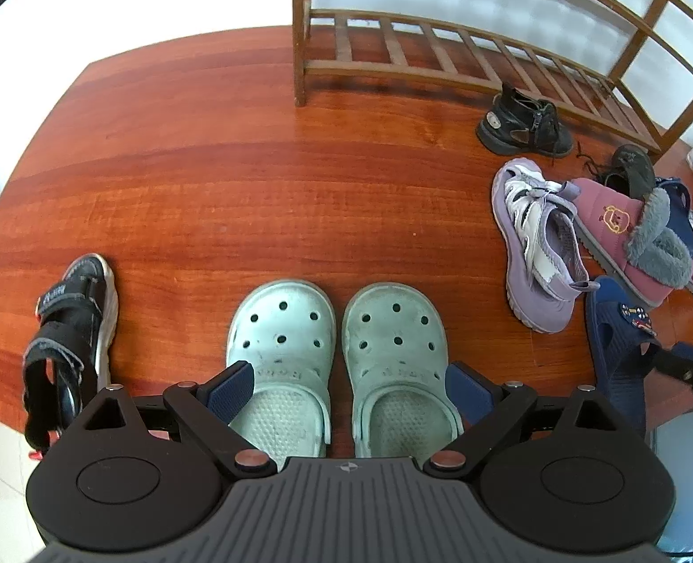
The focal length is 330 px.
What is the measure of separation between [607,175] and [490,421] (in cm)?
46.4

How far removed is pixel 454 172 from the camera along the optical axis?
35.2 centimetres

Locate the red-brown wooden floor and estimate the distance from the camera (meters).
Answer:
(189,180), 0.324 meters

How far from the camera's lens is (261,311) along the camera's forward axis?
9.16 inches

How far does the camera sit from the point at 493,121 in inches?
13.56

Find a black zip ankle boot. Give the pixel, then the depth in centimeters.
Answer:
(522, 121), 32.2 centimeters

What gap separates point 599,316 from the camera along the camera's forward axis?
27.0 centimetres

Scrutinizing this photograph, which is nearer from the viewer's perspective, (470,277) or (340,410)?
(340,410)

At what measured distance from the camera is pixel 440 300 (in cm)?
28.9

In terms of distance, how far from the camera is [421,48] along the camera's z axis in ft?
1.565

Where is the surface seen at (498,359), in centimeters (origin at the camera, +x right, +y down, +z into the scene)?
(13.6, 6.9, 27.0)

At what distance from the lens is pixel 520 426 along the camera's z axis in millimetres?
75

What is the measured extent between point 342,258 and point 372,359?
110 millimetres

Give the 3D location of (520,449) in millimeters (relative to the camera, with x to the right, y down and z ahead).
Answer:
(38, 37, 59)

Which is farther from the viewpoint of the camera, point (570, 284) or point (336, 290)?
point (336, 290)

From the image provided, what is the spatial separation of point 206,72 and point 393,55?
0.941 feet

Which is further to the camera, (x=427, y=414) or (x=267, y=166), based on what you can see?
(x=267, y=166)

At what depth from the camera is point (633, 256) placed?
0.264 metres

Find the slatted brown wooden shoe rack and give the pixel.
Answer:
(433, 51)

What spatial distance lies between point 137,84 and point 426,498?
63.0 cm
